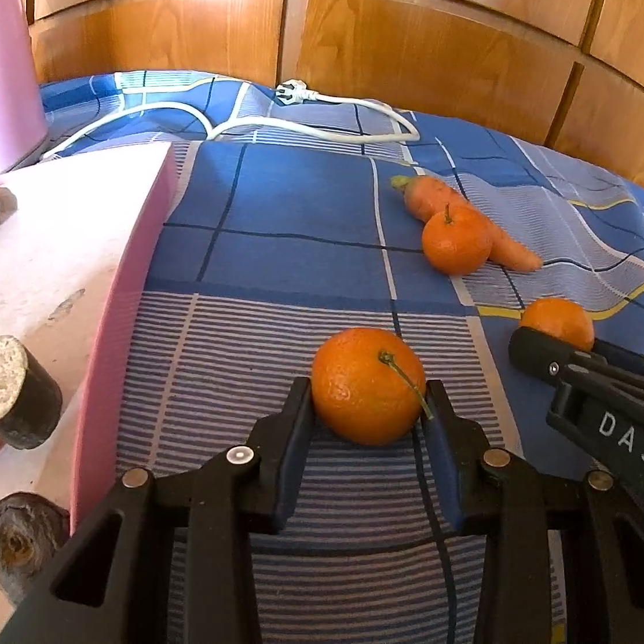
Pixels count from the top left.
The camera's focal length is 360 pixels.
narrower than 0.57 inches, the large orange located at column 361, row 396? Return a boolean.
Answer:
false
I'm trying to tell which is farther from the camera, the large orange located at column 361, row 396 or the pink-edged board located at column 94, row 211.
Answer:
the pink-edged board
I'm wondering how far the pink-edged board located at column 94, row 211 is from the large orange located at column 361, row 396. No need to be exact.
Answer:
8 inches
